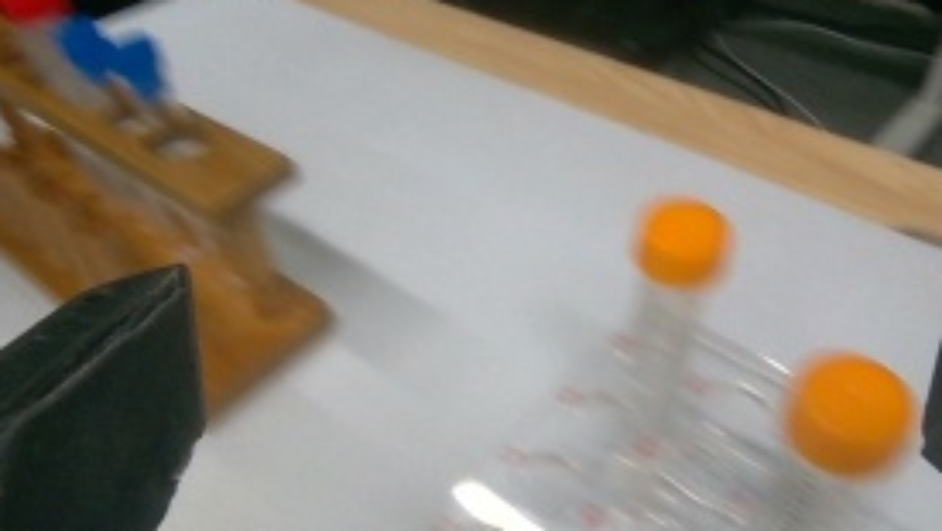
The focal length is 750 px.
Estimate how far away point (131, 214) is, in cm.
35.2
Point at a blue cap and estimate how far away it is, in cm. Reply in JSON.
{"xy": [90, 49], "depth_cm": 26.2}
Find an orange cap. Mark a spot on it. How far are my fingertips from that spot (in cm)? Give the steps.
Where the fingertips would meet: at (544, 296), depth ≈ 11.2 cm
Orange cap: at (851, 416), depth ≈ 13.0 cm
Forward = object depth - fingertip depth = 13.0 - 11.2 = 1.8 cm
Right of the fingertips ≈ 5.5 cm
Down from the fingertips ≈ 2.2 cm
Straight-line distance = √(forward² + right² + down²) = √(1.8² + 5.5² + 2.2²) = 6.2 cm
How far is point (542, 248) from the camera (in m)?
0.348
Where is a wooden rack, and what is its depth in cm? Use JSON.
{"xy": [66, 227], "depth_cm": 27.9}
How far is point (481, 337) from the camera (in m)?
0.308
